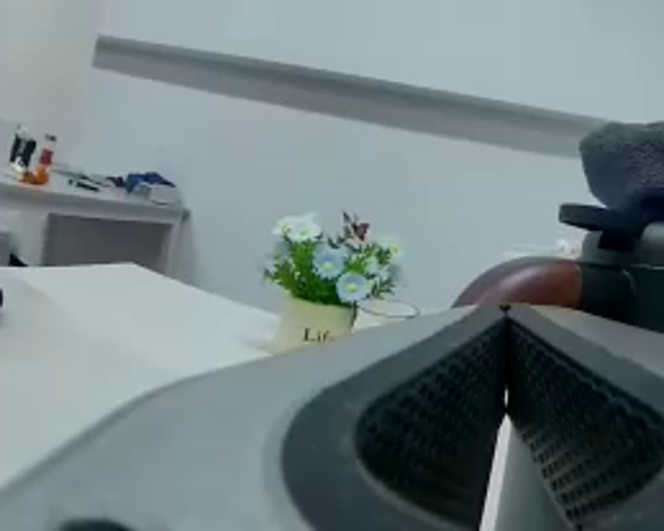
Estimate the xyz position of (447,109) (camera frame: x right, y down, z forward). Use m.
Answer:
(0.475, -0.670, 1.557)

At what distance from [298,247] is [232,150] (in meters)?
1.561

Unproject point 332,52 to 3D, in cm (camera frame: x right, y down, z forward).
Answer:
(-5.4, -91.5, 159.6)

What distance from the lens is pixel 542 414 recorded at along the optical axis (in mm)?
96

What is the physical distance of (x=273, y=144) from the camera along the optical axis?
1.843m

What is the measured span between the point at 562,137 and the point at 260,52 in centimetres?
146.9

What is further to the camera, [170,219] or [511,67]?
[170,219]

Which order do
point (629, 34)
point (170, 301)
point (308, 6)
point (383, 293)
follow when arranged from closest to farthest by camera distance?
point (383, 293)
point (170, 301)
point (629, 34)
point (308, 6)

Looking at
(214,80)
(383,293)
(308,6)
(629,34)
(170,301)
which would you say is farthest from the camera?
(214,80)

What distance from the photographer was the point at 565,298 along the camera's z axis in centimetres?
11.7

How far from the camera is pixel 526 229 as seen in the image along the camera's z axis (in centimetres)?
151.5

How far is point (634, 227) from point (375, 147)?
163.9cm

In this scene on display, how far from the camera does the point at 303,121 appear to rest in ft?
5.844

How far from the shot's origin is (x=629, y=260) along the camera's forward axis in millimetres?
126

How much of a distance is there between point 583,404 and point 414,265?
163.3 cm

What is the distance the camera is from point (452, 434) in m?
0.100

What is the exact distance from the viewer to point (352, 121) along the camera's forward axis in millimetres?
1705

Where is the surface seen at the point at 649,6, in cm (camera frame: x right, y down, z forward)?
(139.1, -112.1, 106.2)

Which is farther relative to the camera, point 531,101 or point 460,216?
point 460,216

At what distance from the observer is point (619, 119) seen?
121.2cm

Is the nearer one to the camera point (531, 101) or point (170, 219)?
point (531, 101)

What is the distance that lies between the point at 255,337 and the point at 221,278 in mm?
1446

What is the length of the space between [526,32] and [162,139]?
189.1 cm
